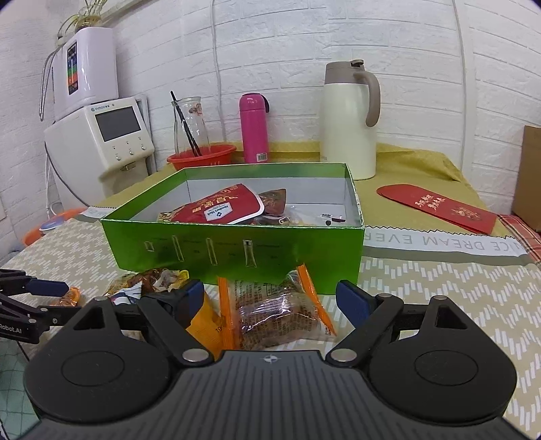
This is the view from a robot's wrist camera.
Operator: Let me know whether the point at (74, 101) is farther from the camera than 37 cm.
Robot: yep
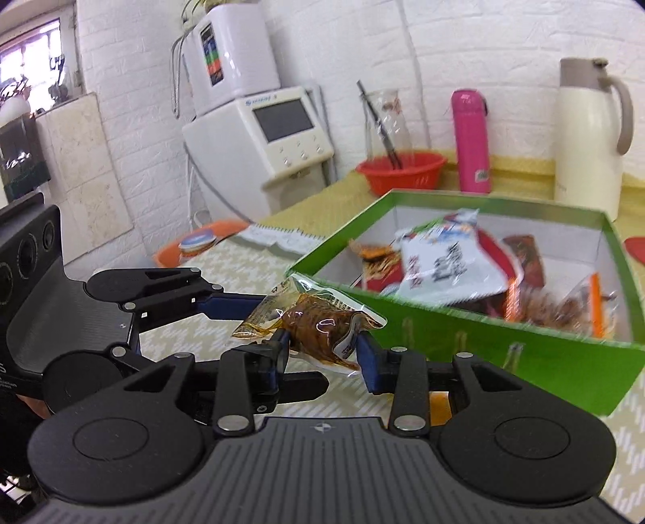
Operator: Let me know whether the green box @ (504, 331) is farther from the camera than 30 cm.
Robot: nope
